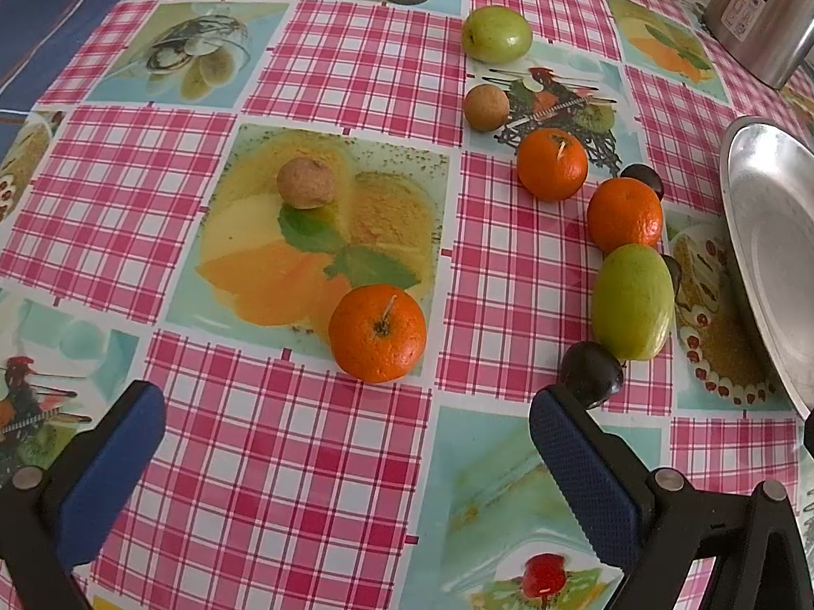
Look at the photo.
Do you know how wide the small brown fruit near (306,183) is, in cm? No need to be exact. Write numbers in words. three centimetres
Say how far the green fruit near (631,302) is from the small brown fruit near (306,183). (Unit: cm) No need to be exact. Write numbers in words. fifteen centimetres
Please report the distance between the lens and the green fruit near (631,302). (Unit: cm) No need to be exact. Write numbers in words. fifteen centimetres
